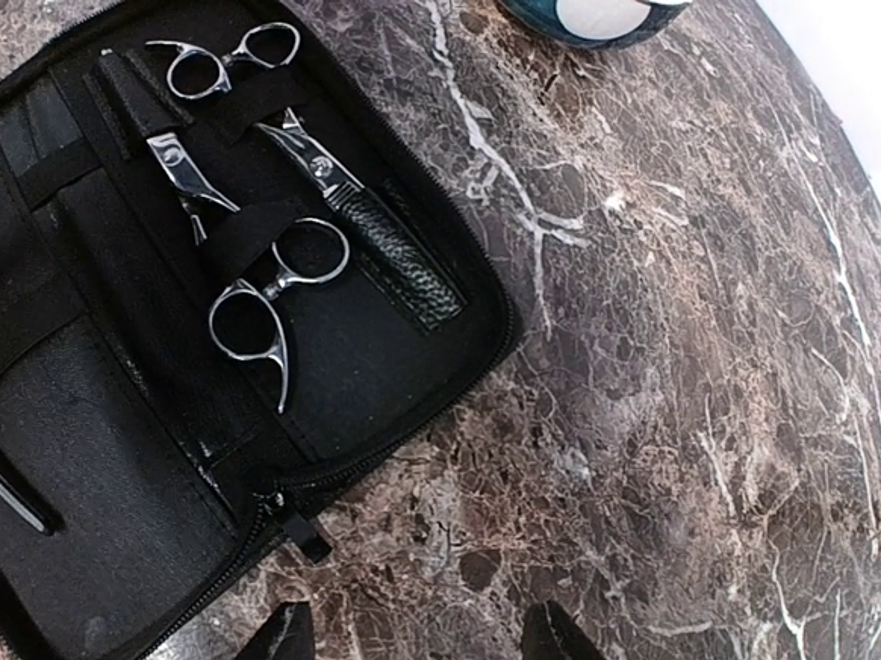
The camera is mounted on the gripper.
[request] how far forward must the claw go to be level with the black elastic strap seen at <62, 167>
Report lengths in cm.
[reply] approximately 10.7cm
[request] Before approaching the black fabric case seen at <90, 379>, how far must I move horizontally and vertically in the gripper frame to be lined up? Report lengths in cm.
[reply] left by 10.6cm and up by 2.1cm
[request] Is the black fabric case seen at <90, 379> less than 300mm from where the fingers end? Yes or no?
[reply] yes
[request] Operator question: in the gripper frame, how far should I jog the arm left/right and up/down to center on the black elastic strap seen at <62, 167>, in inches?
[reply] left by 5.3in and up by 3.5in
